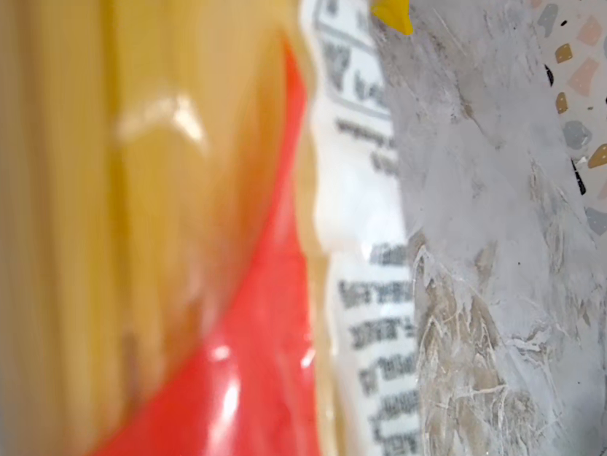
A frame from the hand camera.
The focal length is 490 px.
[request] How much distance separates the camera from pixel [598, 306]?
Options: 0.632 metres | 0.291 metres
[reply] 0.632 metres
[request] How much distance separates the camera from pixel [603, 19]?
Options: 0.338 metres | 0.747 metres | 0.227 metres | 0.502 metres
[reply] 0.747 metres
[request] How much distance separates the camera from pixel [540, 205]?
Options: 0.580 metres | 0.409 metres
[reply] 0.580 metres
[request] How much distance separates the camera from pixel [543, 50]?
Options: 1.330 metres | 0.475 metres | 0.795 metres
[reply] 0.795 metres
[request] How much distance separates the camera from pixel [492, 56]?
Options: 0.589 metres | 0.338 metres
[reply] 0.589 metres
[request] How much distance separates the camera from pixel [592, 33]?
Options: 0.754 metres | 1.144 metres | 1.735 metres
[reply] 0.754 metres
